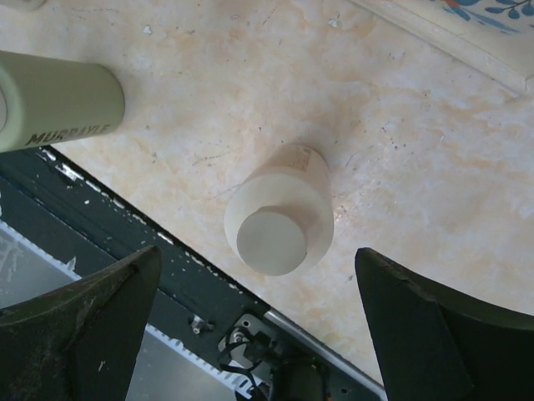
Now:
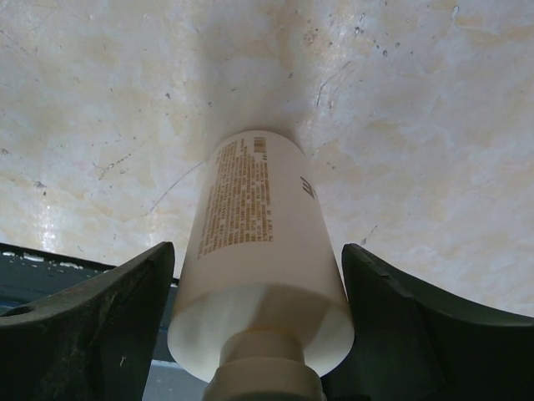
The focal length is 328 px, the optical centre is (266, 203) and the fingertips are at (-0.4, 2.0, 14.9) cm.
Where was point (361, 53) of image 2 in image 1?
[382, 143]
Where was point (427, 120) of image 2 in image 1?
[414, 199]
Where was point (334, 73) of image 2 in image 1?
[362, 149]
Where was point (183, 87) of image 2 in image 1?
[270, 126]
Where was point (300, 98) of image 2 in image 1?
[337, 157]
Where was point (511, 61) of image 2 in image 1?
[473, 178]
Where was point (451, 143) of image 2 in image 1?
[428, 221]
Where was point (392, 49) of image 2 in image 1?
[401, 147]
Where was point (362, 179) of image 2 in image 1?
[362, 226]
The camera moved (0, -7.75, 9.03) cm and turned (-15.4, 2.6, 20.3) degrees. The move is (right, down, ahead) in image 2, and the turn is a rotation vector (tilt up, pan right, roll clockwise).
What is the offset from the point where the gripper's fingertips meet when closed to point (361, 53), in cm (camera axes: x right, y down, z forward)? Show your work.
Same point in image 1: (382, 143)
Lens distortion: small
Corrected for the turn = (382, 143) rotated by (15.4, -2.6, -20.3) degrees = (330, 9)
Shift in y = 9 - 53 = -44 px
Pixels from centre = 9 - 203 = -194 px
Depth = (focal length * move down - pixels from centre * move ahead) / shift = (328 * (-7.75) - (-194) * 9.03) / (-44) = (-2542 - (-1751.82)) / (-44) = -790.18 / (-44) = 18.0 cm
Right of the camera = (x - centre x) * depth / focal length = (361 - 266) * 18.0 / 328 = 5.2 cm
Down from the camera = (y - centre y) * depth / focal length = (53 - 203) * 18.0 / 328 = -8.2 cm
From the fingertips = (right, down, depth) - fingertips = (5.2, -8.2, 18.0) - (-0.4, 2.0, 14.9) = (5.6, -10.2, 3.1) cm
Between the fingers? no
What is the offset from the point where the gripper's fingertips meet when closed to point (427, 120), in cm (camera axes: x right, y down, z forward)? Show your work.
Same point in image 1: (414, 199)
Lens distortion: small
Corrected for the turn = (414, 199) rotated by (15.4, -2.6, -20.3) degrees = (378, 59)
Shift in y = 59 - 120 = -61 px
Pixels from centre = 59 - 203 = -144 px
Depth = (focal length * move down - pixels from centre * move ahead) / shift = (328 * (-7.75) - (-144) * 9.03) / (-61) = (-2542 - (-1300.32)) / (-61) = -1241.68 / (-61) = 20.4 cm
Right of the camera ≈ 10.1 cm
Down from the camera ≈ -5.2 cm
From the fingertips = (right, down, depth) - fingertips = (10.1, -5.2, 20.4) - (-0.4, 2.0, 14.9) = (10.5, -7.2, 5.5) cm
Between the fingers? no
